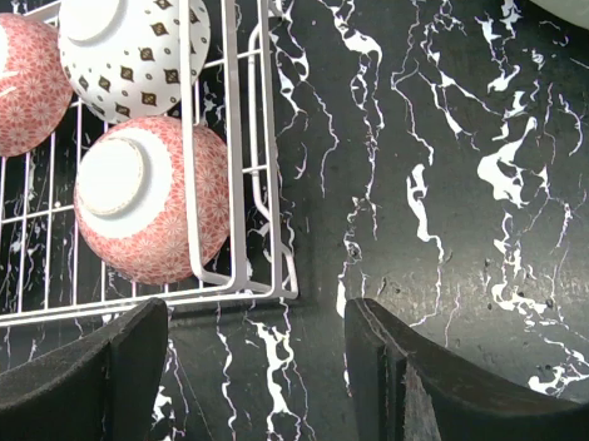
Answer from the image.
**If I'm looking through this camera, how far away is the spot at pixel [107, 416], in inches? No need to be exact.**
Around 4 inches.

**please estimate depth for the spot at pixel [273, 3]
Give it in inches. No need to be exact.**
The depth is 16 inches.

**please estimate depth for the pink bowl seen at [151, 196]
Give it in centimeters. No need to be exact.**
29 centimeters from the camera.

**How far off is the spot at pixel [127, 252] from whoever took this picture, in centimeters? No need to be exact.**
Around 30 centimeters.

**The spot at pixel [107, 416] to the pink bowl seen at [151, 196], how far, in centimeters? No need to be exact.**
About 21 centimeters.

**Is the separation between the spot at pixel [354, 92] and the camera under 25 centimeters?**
no

